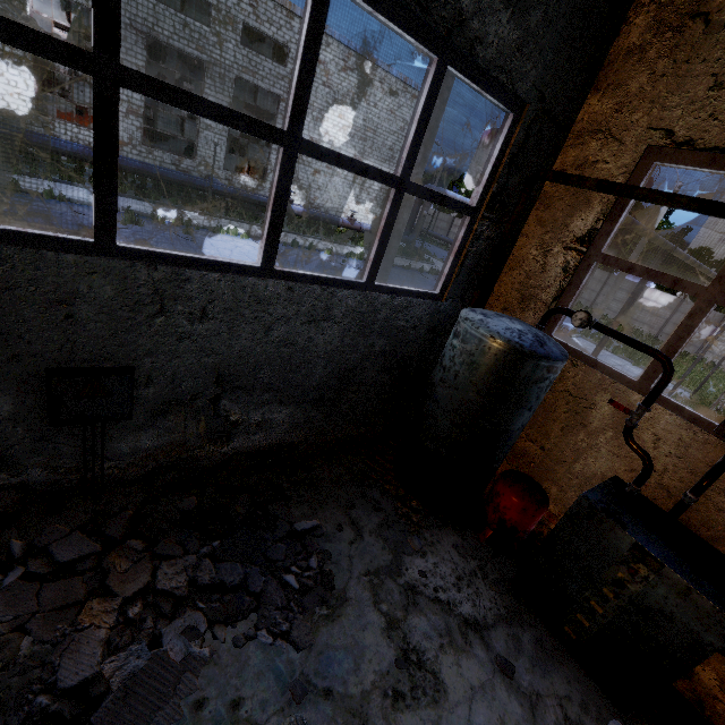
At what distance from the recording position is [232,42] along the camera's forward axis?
2044 centimetres

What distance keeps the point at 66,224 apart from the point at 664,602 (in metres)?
15.3

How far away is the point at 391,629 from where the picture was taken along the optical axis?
3631 millimetres

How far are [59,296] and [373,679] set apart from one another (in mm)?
4144

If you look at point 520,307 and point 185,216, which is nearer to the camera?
point 520,307

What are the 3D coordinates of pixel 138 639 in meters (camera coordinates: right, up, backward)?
(-1.81, -2.24, -2.93)

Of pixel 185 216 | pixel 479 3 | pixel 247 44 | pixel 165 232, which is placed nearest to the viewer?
pixel 479 3

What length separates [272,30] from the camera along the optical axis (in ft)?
69.1

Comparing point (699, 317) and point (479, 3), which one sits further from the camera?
point (699, 317)

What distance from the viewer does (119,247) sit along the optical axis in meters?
2.88

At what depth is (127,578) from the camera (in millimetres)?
3246

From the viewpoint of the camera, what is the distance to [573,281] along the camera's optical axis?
4848mm

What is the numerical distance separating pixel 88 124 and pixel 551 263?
2766cm

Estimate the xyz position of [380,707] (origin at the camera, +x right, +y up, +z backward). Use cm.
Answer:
(15, -291, -305)

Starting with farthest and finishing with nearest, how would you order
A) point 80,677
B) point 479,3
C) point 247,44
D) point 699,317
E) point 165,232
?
1. point 247,44
2. point 165,232
3. point 699,317
4. point 479,3
5. point 80,677

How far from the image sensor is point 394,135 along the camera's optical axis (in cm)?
2833

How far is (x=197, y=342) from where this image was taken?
142 inches

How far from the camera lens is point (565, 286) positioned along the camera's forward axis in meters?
4.89

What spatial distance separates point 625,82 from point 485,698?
6821 millimetres

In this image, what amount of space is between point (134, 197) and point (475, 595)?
19719mm

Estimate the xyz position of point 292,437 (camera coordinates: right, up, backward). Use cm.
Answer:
(-98, -106, -509)

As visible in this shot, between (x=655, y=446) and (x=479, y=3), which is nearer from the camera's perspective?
(x=479, y=3)

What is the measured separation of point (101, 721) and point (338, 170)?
30.2 metres
